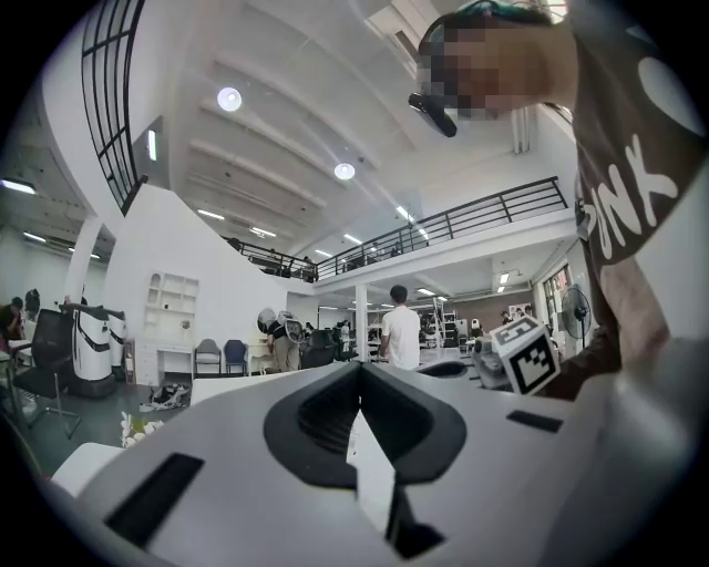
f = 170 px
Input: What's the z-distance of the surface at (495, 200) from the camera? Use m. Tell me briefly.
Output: About 2.86 m.
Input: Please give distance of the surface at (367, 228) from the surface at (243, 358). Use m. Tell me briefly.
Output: The distance is about 6.85 m.
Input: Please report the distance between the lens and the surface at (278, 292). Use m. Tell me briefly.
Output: Approximately 4.06 m.
